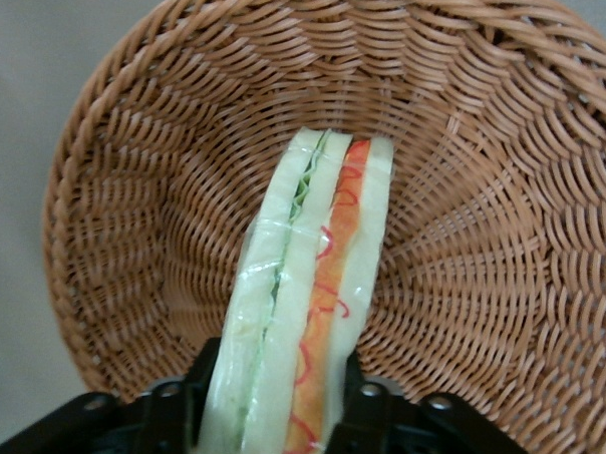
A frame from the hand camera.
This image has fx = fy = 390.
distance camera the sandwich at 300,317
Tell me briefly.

The sandwich at 300,317 is at a depth of 5.2 inches.

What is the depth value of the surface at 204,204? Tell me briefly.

The depth at the surface at 204,204 is 8.6 inches.

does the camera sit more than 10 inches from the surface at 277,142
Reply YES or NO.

NO

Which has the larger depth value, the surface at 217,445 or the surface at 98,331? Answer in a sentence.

For the surface at 217,445 versus the surface at 98,331, the deeper object is the surface at 98,331.

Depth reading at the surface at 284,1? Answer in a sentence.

Looking through the camera, the surface at 284,1 is about 5.9 inches away.

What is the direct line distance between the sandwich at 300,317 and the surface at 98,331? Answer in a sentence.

From the sandwich at 300,317 to the surface at 98,331 it is 5.7 inches.

